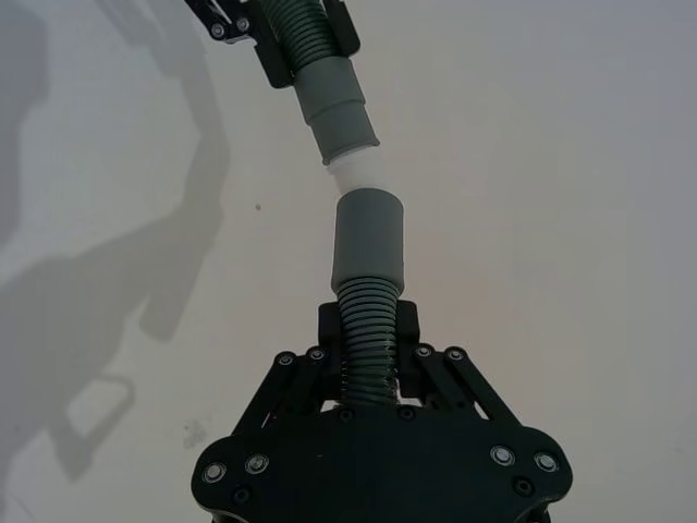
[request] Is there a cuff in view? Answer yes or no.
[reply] yes
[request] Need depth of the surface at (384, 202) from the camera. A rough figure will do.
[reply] about 174mm
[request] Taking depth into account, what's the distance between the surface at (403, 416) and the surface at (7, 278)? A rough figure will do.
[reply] about 211mm
